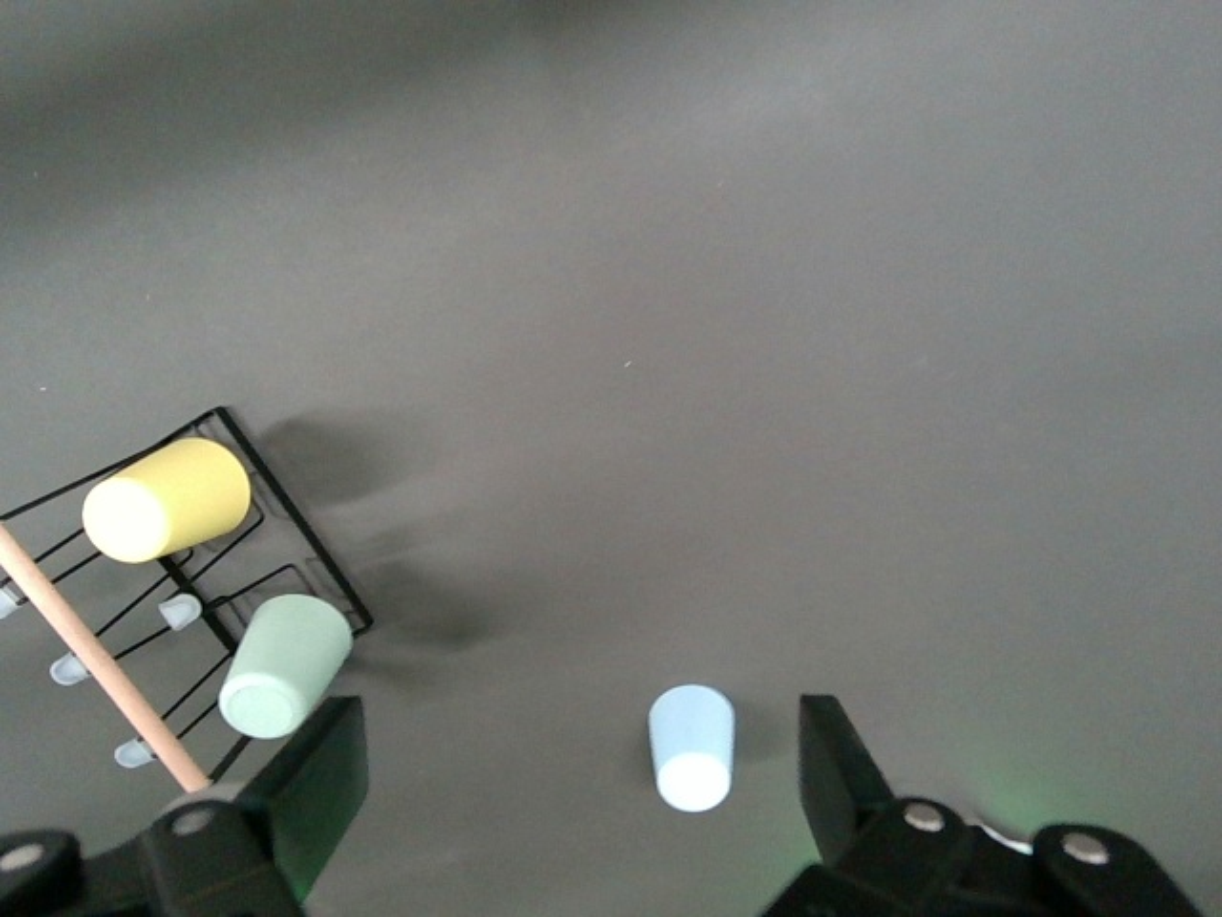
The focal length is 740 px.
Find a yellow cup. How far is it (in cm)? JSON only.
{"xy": [184, 495], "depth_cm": 48.5}
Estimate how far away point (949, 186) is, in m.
0.53
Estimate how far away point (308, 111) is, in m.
0.53
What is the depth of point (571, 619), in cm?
64.6
